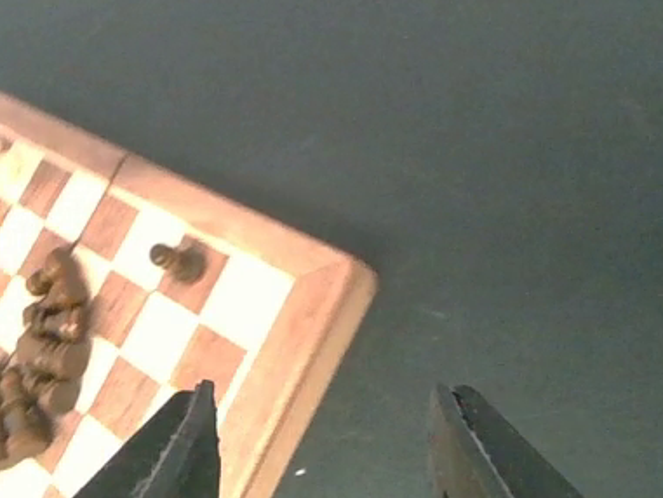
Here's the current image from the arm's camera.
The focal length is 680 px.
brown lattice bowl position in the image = No brown lattice bowl visible.
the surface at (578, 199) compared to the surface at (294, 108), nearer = The surface at (578, 199).
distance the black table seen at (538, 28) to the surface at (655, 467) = 180 millimetres.
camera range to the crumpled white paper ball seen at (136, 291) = Not visible.
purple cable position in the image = Not in this picture.
